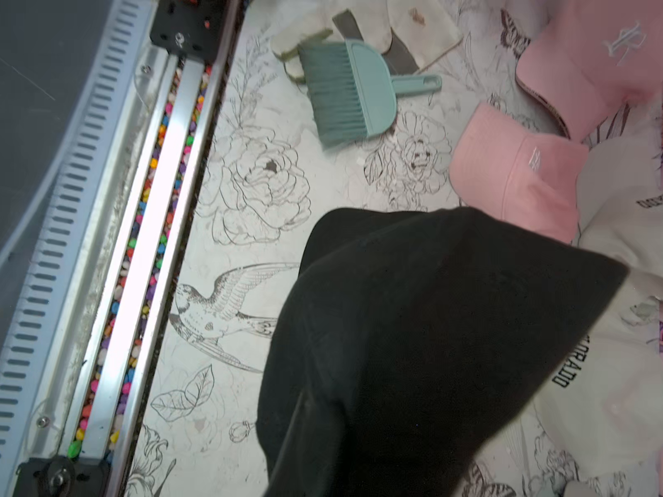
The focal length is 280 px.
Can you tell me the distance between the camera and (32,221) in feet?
0.891

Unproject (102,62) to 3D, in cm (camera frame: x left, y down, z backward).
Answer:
(25.6, -19.4, -29.9)

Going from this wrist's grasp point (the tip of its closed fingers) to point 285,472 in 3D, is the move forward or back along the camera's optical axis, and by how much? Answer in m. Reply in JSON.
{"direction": "back", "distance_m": 0.035}

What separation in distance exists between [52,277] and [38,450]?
0.499ft

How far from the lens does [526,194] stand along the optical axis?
0.366 metres

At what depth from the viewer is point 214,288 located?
31.1 cm

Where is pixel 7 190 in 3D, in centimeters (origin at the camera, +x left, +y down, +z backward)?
(32.6, -5.5, -26.9)

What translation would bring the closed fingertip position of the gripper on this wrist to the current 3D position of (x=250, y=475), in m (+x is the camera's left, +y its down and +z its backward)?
(0.085, 0.179, -0.206)

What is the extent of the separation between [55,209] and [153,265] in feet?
0.351

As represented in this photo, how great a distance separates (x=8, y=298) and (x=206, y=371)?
0.652ft

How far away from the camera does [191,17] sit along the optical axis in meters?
0.319

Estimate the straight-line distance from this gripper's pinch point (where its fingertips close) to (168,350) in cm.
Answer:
26.8

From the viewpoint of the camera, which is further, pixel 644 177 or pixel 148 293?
pixel 644 177

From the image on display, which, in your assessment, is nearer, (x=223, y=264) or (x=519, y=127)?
(x=223, y=264)

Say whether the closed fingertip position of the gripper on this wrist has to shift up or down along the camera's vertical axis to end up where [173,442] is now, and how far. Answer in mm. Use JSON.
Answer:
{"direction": "down", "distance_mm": 139}

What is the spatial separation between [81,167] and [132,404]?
23.7 centimetres

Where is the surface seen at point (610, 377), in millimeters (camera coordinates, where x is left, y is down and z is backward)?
(-320, 138, -334)

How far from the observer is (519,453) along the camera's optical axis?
0.384 m

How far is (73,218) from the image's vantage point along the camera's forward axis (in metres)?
0.281

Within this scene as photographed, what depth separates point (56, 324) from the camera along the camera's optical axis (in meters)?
0.270

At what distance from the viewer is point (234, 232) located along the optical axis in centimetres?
32.1

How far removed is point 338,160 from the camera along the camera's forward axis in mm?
358

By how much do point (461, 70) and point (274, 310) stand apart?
0.417m

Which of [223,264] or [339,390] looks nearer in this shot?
[339,390]

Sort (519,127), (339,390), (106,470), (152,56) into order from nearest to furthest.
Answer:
(339,390)
(106,470)
(152,56)
(519,127)

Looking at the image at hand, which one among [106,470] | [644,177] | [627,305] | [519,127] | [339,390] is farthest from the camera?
[644,177]

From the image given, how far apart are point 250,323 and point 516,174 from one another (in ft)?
1.220
